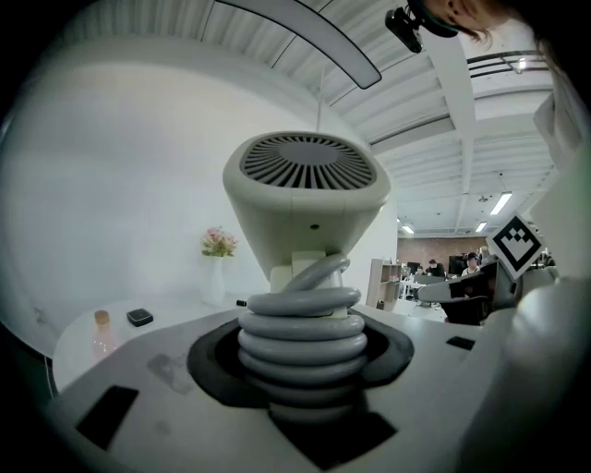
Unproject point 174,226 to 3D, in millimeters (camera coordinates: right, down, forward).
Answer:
(-544, -40, 502)

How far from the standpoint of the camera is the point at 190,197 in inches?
21.25

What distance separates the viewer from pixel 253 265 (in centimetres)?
71.8

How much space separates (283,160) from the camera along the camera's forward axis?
0.248 feet

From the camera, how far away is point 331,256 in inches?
3.15

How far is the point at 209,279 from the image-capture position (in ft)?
1.657

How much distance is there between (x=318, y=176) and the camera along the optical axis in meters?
0.073

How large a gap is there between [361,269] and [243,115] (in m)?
1.605

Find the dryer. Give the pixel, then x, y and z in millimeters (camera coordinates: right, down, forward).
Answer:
(306,200), at (4, -15, 57)

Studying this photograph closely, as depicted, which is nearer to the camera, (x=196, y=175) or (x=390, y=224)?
(x=196, y=175)

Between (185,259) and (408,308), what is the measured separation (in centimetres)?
223.3

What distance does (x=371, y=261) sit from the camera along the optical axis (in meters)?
1.465

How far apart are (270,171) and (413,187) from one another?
3.287 m

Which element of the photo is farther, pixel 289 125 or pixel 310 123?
pixel 310 123

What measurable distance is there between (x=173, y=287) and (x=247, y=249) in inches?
15.76

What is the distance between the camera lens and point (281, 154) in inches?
3.07

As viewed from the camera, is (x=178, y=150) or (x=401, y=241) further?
(x=401, y=241)

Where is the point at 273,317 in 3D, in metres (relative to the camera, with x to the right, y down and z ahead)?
(-0.013, 0.043, 0.067)
